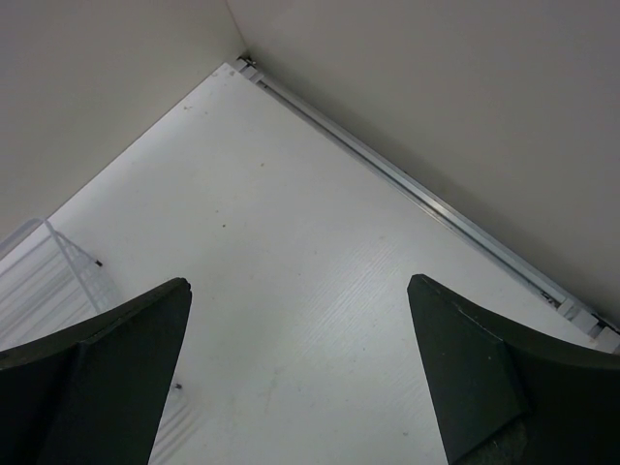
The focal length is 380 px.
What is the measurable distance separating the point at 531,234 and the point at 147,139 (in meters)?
0.60

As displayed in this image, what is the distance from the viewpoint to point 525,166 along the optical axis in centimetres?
38.3

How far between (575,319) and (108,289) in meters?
0.62

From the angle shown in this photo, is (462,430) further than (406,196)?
No

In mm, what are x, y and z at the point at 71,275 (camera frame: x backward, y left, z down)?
(-583, 370, 62)

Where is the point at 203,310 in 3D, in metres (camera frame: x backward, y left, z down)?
(-0.522, 0.147, 0.102)

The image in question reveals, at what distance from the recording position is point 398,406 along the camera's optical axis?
43.5 cm

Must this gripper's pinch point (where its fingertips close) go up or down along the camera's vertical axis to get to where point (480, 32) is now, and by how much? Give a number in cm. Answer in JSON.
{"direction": "up", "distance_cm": 18.5}

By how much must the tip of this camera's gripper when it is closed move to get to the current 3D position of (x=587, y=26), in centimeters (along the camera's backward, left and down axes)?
(-9.9, -18.6, -15.6)

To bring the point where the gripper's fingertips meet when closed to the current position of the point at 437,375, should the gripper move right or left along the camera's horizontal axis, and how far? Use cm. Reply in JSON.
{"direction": "right", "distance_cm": 4.4}

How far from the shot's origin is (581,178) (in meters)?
0.34

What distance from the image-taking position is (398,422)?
0.43m

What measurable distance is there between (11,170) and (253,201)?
353mm

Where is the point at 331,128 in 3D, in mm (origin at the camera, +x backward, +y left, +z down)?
(-610, -32, -170)

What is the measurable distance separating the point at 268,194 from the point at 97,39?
0.31 metres

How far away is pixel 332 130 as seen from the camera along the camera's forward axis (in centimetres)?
60.7

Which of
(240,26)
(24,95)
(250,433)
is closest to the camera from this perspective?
(250,433)

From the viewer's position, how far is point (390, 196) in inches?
21.03

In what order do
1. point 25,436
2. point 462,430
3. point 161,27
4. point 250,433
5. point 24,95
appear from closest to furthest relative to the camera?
point 25,436, point 462,430, point 250,433, point 24,95, point 161,27

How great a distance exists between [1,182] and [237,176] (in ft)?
1.11

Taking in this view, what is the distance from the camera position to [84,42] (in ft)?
1.67

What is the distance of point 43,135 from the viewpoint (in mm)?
548

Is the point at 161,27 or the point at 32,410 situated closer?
the point at 32,410

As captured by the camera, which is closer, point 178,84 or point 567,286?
point 567,286

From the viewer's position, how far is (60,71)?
51.3 cm

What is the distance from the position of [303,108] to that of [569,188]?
411 mm

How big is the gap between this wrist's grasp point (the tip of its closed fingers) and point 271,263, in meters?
0.38
